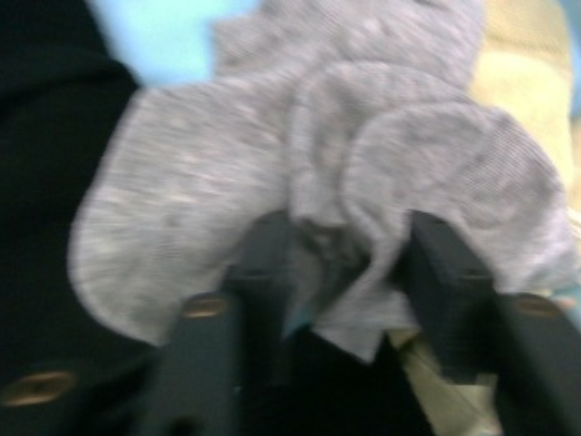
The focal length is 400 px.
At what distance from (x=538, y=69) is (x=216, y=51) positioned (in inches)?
4.28

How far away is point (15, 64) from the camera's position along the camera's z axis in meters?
0.099

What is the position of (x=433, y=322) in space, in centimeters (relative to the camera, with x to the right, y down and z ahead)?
(2.8, 2.1, 7.6)

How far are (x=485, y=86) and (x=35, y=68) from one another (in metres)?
0.131

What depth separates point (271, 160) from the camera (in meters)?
0.095

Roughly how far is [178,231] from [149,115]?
0.104 feet

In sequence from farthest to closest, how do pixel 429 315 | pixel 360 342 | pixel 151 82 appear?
pixel 151 82, pixel 360 342, pixel 429 315

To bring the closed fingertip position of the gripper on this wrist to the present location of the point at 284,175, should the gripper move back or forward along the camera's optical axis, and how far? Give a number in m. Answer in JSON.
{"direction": "back", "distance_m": 0.020}

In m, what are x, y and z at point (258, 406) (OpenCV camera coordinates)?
(-0.008, 0.050, 0.105)

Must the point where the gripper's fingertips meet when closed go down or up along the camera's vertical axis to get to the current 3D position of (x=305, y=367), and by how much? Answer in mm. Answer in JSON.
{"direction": "down", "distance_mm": 35}

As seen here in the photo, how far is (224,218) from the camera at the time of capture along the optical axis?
95 mm

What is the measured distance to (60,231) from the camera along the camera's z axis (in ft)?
0.353

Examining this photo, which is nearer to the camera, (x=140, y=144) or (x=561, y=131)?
(x=140, y=144)

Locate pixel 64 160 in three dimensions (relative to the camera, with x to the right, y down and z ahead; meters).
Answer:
(-0.057, -0.015, 0.103)

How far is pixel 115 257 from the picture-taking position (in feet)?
0.325

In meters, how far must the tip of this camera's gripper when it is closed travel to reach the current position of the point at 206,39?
0.078

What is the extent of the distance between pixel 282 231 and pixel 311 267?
0.015 metres

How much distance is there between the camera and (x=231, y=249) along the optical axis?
90mm

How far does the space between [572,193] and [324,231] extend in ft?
0.286

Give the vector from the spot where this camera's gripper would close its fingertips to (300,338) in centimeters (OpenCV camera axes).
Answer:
(-1.2, 2.8, 0.3)

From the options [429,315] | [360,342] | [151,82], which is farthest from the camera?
[151,82]

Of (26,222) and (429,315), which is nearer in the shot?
(429,315)

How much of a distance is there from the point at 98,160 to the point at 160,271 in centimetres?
3.3

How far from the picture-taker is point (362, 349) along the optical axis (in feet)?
0.324

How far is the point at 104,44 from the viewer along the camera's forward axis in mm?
113

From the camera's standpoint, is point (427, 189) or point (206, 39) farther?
point (206, 39)

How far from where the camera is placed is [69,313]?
4.46 inches
